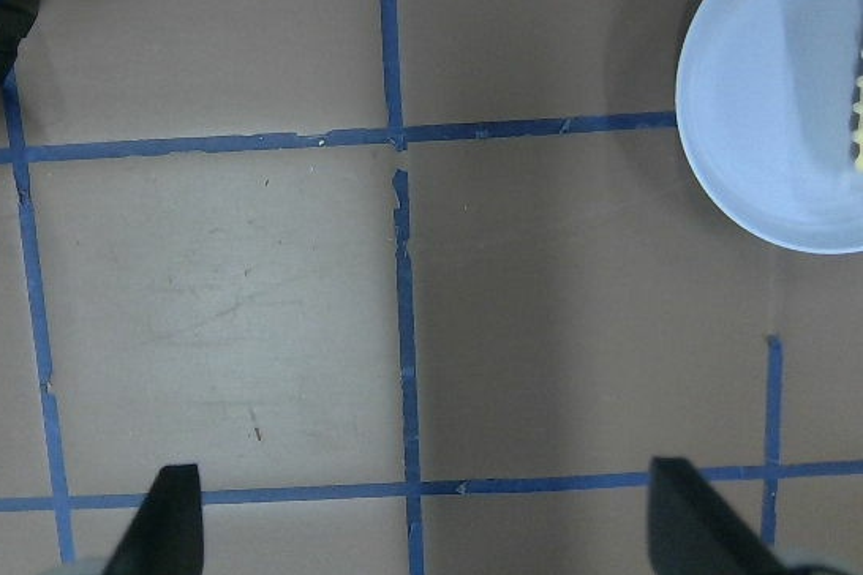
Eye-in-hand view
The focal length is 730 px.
Give the distance from the end effector fingertips to the plate at (770, 70). (Unit: centimetres)

40.0 cm.

